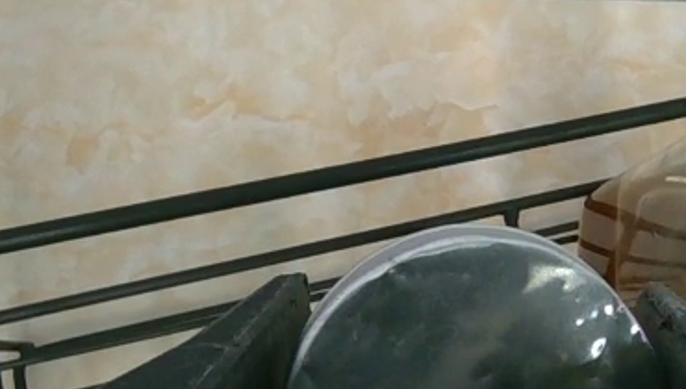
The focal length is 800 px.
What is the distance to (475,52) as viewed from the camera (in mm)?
451

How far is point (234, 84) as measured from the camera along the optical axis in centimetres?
44.3

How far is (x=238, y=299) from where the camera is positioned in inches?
16.51

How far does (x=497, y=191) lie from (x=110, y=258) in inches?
7.97

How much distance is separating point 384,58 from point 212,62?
9.3 cm

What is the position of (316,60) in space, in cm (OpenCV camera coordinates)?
(-1.3, -7.4, 44.7)

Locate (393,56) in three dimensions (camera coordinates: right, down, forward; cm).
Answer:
(3.0, -7.7, 44.9)

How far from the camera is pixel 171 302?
418 millimetres

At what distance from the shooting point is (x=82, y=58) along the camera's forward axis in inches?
17.46

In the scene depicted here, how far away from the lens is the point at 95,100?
17.29 inches

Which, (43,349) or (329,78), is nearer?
(43,349)

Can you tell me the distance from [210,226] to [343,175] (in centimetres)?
25.0

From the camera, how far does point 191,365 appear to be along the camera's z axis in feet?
0.34

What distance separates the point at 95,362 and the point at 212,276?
68mm

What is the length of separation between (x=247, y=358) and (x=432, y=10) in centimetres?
37.4

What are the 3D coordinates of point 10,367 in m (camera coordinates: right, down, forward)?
(-0.152, 0.081, 0.398)

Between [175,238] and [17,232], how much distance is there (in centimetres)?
24.3

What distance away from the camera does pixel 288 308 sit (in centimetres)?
13.2

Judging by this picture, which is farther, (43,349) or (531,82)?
(531,82)

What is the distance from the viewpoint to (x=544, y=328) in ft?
0.35
